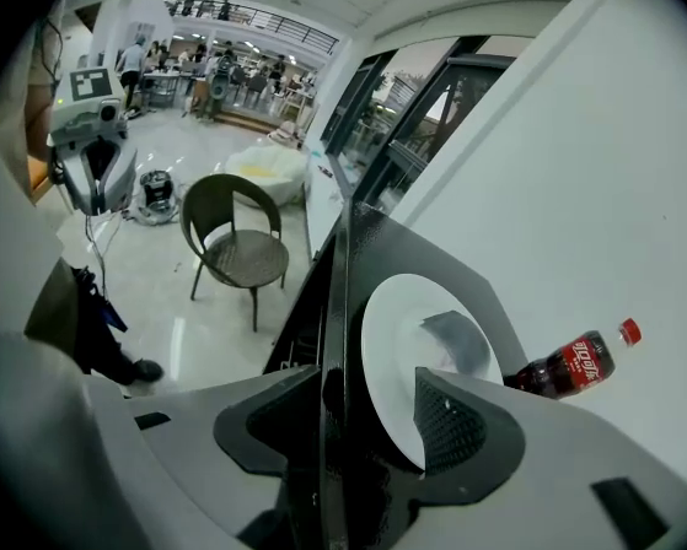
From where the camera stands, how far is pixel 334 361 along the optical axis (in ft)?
0.33

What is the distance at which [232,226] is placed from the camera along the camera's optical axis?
3.217 feet

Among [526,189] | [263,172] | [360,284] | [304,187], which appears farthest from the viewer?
[304,187]

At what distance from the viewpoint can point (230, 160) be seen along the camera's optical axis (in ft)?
5.63

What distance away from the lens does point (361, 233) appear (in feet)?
0.53

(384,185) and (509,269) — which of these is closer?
(509,269)

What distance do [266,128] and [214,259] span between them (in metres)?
3.59

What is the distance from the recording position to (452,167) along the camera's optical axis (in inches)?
18.18

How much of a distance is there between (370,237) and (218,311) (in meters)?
1.18

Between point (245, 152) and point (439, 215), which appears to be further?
point (245, 152)

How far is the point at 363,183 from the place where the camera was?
4.886 feet

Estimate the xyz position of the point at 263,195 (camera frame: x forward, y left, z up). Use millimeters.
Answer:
(962, 445, 434)

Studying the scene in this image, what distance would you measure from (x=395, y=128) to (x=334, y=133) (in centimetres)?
177.8

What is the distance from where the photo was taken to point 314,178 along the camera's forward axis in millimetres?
1946

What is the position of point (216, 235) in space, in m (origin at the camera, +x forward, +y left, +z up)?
(0.920, 0.689, 0.216)

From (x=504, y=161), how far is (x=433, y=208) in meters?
0.25

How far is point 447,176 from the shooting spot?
0.48 m
